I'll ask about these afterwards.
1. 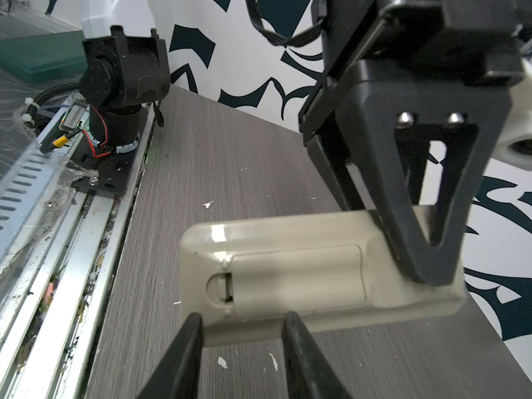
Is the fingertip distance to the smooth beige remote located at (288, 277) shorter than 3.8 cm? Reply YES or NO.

YES

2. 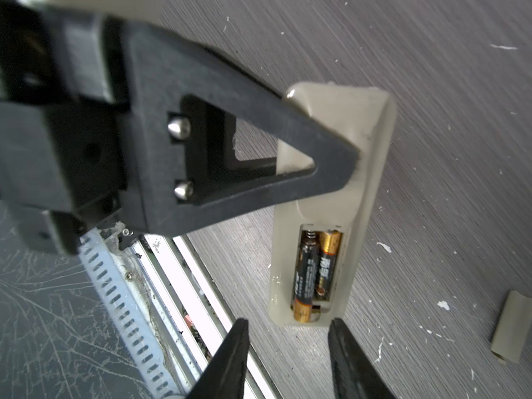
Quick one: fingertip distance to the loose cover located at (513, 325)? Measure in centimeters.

24.1 cm

